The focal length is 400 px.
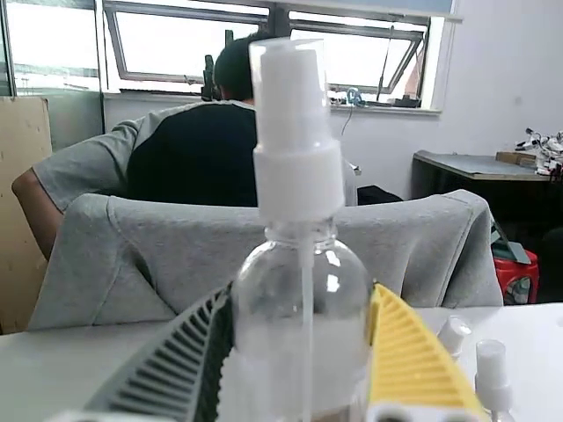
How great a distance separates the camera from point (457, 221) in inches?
18.10

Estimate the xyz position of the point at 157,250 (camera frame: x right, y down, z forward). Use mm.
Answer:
(-120, 36, 379)

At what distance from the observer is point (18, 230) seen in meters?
1.045

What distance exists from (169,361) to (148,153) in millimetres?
650

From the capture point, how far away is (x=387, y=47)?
6.589 feet

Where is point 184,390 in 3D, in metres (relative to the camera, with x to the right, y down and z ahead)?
(-0.021, 0.038, 0.084)

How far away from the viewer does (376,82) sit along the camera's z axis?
6.759 ft

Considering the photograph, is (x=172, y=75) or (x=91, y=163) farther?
(x=172, y=75)

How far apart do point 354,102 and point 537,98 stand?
0.995 metres

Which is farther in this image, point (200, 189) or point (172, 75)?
point (172, 75)

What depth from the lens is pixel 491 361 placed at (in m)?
0.252

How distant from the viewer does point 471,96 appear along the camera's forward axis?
2.068 m

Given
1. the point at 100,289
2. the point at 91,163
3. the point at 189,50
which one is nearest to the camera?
the point at 100,289

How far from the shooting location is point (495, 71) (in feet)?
6.713

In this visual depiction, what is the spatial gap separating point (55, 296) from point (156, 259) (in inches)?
5.47

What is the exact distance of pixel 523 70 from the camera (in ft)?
6.758

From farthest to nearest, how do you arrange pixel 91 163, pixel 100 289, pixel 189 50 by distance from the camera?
1. pixel 189 50
2. pixel 91 163
3. pixel 100 289

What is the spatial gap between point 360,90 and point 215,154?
5.102 feet

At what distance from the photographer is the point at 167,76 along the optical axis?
197.4cm

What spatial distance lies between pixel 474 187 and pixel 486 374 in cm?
168.8

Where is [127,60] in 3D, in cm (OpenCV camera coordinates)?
(-75.8, -73.9, 193.8)

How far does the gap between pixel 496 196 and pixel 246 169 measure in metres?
1.454

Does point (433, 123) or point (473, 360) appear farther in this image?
point (433, 123)
